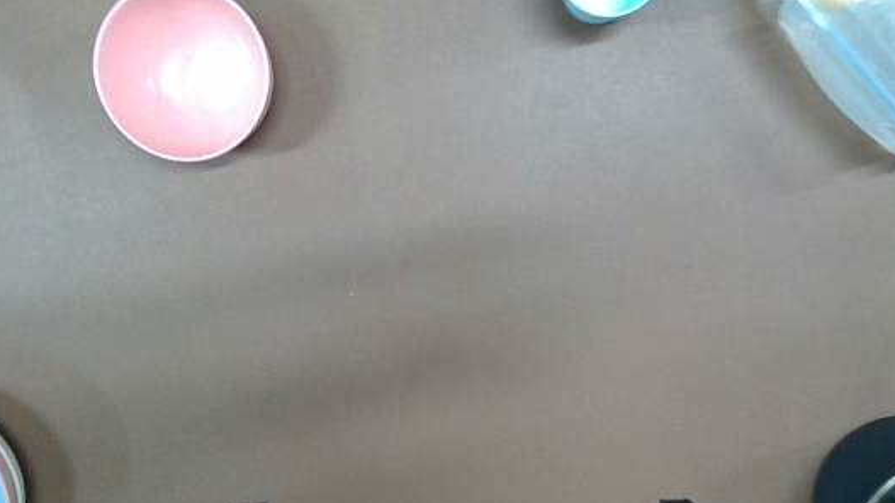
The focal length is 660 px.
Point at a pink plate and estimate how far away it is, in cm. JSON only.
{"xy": [180, 60], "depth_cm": 53.7}
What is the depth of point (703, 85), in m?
0.55
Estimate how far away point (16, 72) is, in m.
0.56
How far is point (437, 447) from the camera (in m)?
0.61
